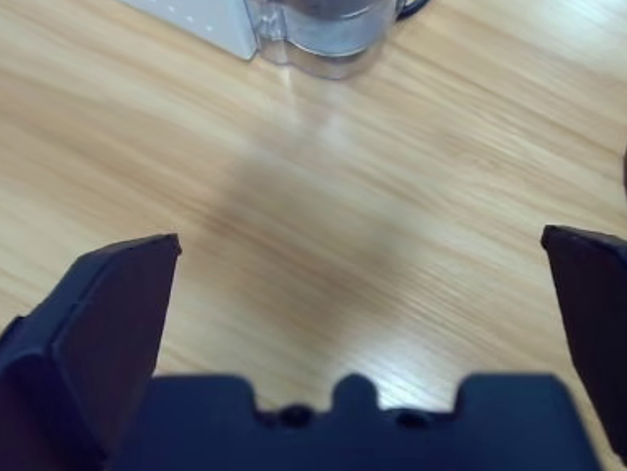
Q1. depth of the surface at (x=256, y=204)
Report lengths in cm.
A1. It's roughly 28.4 cm from the lens.

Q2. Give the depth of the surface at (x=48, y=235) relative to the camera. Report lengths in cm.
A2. Approximately 28.5 cm.

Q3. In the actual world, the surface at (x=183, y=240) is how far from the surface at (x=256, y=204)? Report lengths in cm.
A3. About 4.6 cm apart.

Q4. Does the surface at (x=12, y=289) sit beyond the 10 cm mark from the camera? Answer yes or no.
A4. yes

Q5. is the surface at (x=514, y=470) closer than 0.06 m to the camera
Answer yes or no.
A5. yes

